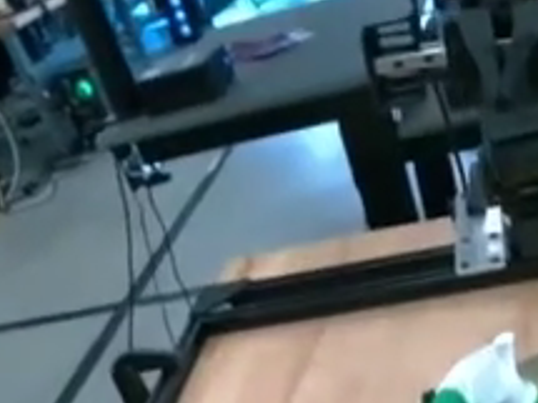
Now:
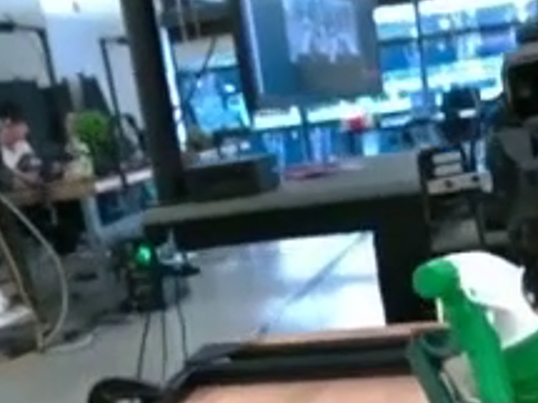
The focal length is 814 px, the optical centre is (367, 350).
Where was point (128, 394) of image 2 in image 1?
[149, 365]
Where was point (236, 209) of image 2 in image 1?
[195, 121]
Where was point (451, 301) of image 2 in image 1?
out of view
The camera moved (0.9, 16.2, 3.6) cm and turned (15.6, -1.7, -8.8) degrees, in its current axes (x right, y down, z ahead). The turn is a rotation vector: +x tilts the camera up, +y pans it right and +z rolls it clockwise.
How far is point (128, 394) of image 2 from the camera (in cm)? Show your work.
In image 1: (149, 365)
Lens distortion: small
Without the rotation = (149, 365) rotated by (-15.6, 1.7, 8.8) degrees = (150, 558)
Parallax in y = 558 - 394 = 164 px
Pixels from centre = 558 - 350 = 208 px
Depth = (focal length · move down - pixels from centre · move ahead) / parallax = (814 · 16.2 - 208 · 3.6) / 164 = (13186.8 - 748.8) / 164 = 12438 / 164 = 75.8 cm
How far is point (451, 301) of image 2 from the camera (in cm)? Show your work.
In image 1: out of view, so can't triangulate
Estimated depth ≈ 32.3 cm
